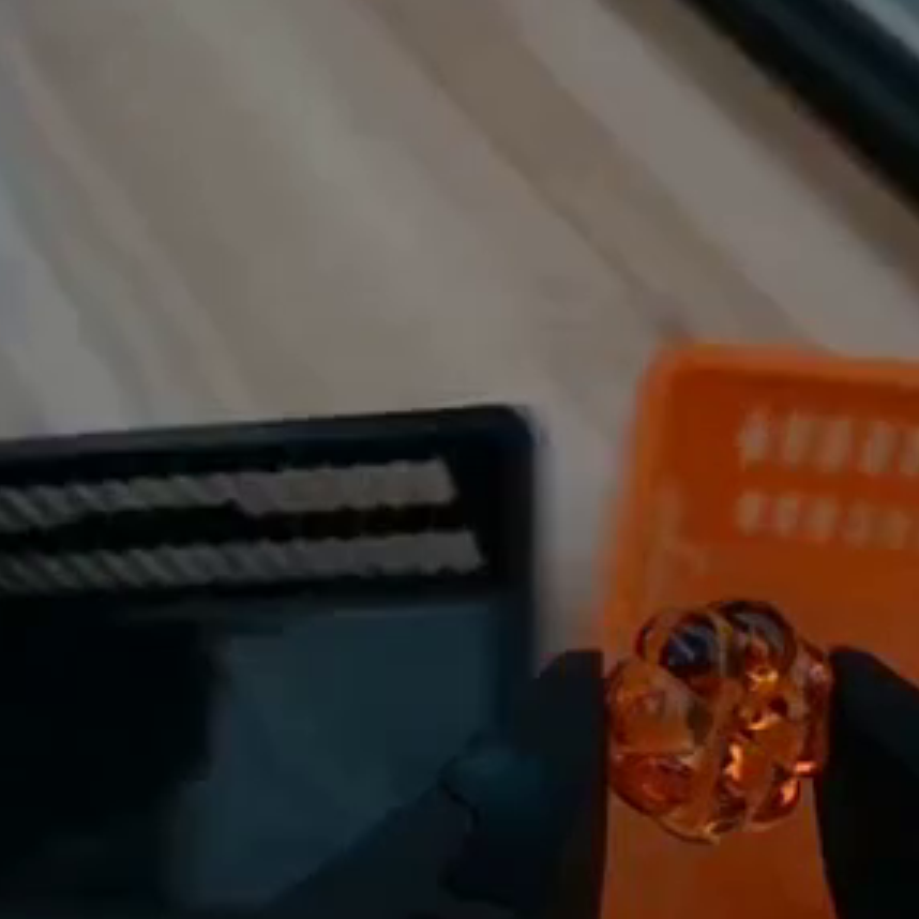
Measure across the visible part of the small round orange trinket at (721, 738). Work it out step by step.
Physical span ≈ 2.1 cm
Endpoints: (721, 602), (721, 837)
Span in pixels = 837 - 602 = 235 px
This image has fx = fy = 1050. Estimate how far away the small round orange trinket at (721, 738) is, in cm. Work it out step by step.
Depth = focal length × physical span / span in pixels = 1050 × 2.1 / 235 = 9.4 cm
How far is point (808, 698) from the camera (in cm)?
9.6
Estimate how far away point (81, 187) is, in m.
0.281
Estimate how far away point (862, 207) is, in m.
0.253
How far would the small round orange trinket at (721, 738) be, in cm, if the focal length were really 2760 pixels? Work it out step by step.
Depth = focal length × physical span / span in pixels = 2760 × 2.1 / 235 = 24.7 cm
